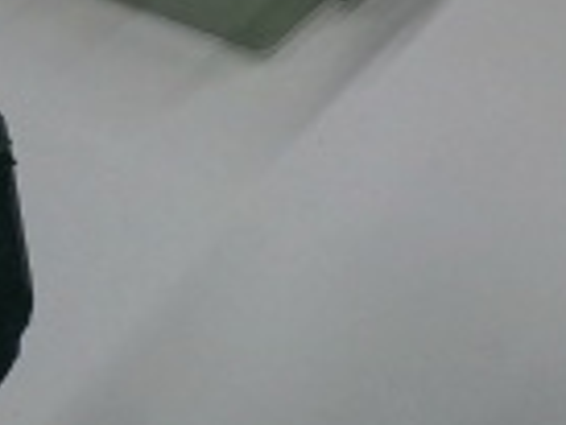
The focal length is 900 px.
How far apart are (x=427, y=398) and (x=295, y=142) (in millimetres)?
69

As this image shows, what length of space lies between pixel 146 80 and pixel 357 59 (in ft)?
0.167

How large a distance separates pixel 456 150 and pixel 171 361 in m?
0.070

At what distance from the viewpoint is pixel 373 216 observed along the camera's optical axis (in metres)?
0.175

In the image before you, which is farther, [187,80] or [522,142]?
[187,80]

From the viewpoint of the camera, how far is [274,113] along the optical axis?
0.201m

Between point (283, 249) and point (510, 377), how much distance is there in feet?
0.168

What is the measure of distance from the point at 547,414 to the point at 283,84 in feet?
0.328

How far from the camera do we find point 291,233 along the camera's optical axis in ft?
0.580

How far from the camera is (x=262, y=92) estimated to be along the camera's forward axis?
20.7 cm

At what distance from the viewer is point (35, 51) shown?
9.26 inches

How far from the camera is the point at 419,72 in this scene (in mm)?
200

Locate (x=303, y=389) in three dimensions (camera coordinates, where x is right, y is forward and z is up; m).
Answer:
(0.004, 0.153, -0.030)

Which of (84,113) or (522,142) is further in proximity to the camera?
(84,113)

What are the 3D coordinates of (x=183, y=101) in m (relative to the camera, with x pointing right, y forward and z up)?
(-0.022, 0.210, 0.026)

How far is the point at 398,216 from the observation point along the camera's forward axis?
17.4 centimetres

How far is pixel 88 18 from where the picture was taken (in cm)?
24.0

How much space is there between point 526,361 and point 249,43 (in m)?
0.104

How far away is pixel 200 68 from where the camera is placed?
0.217m

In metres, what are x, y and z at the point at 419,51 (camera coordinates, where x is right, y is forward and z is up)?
(0.032, 0.205, 0.037)
